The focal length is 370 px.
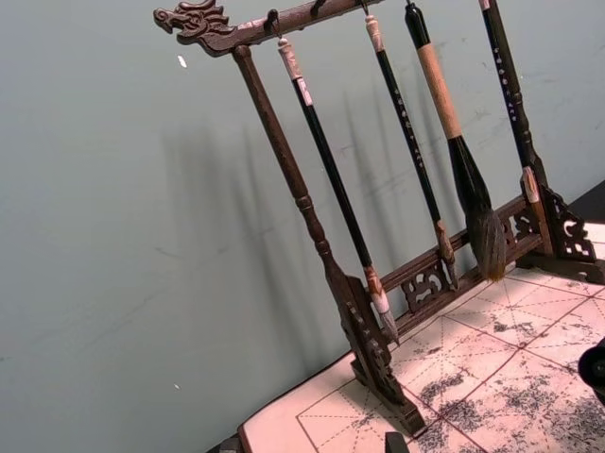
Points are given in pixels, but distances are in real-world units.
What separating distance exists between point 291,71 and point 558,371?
0.874 ft

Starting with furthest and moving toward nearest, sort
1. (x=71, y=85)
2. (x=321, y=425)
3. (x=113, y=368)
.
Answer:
(x=113, y=368) > (x=71, y=85) > (x=321, y=425)

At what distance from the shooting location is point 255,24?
0.829ft

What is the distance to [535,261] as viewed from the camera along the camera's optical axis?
0.344 meters

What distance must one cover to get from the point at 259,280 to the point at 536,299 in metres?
0.243

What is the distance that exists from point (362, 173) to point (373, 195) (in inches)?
1.12

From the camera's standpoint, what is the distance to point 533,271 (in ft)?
1.062

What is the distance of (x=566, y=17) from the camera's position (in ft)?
1.574

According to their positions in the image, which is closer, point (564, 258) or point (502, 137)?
point (564, 258)

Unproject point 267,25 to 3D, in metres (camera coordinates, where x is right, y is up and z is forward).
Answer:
(-0.025, 0.133, 0.252)

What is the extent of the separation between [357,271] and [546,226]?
7.21 inches

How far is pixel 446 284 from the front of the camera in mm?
312

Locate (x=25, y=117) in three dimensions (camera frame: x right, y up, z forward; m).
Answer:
(-0.224, 0.083, 0.296)

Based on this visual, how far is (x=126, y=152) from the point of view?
0.324 m

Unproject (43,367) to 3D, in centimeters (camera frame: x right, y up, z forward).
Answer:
(-22.4, -12.7, 31.8)

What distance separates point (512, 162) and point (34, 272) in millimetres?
529

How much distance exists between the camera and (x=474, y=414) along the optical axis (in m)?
0.232

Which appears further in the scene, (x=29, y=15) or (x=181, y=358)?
(x=181, y=358)

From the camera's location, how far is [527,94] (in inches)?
18.48

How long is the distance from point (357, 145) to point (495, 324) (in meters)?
0.214

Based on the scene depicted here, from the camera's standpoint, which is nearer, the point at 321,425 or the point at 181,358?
the point at 321,425

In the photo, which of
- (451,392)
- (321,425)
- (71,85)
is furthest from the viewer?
(71,85)

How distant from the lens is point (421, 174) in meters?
0.316
